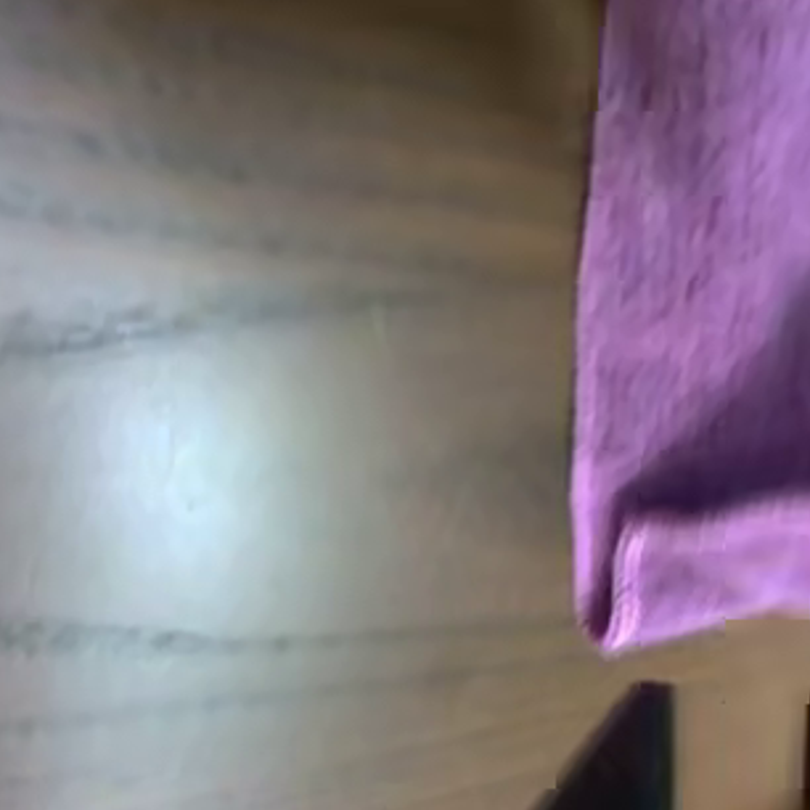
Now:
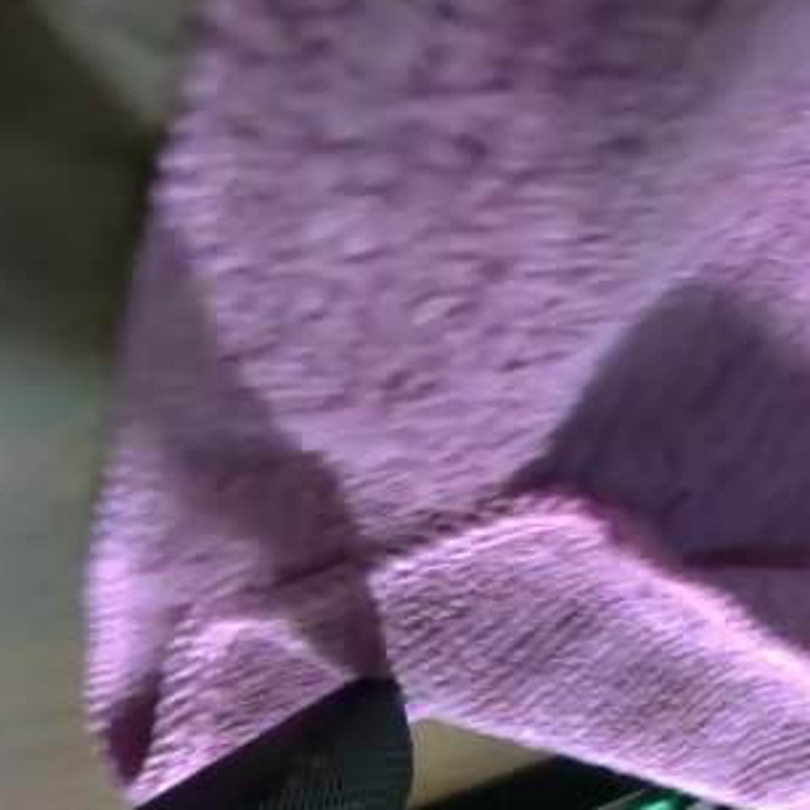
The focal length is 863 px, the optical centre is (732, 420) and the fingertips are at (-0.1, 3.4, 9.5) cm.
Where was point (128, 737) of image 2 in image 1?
[596, 619]
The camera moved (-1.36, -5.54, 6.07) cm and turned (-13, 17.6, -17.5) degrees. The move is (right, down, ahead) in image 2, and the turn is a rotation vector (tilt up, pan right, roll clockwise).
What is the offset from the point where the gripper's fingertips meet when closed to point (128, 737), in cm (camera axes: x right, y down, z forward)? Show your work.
Same point in image 1: (596, 619)
Lens distortion: small
Without the rotation = (596, 619) rotated by (13, -17.6, 17.5) degrees = (280, 335)
Shift in y = 335 − 737 = -402 px
Pixels from centre = 335 − 420 = -85 px
Depth = (focal length × move down − pixels from centre × move ahead) ÷ shift = (863 × (-5.54) − (-85) × 6.07) ÷ (-402) = (-4781.02 − (-515.95)) ÷ (-402) = -4265.07 ÷ (-402) = 10.6 cm
Right of the camera = (x − centre x) × depth ÷ focal length = (128 − 732) × 10.6 ÷ 863 = -7.4 cm
Down from the camera = (y − centre y) × depth ÷ focal length = (737 − 420) × 10.6 ÷ 863 = 3.9 cm
From the fingertips = (right, down, depth) − fingertips = (-7.4, 3.9, 10.6) − (-0.1, 3.4, 9.5) = (-7.3, 0.5, 1.1) cm
If I closed now, would that point be between the fingertips? no
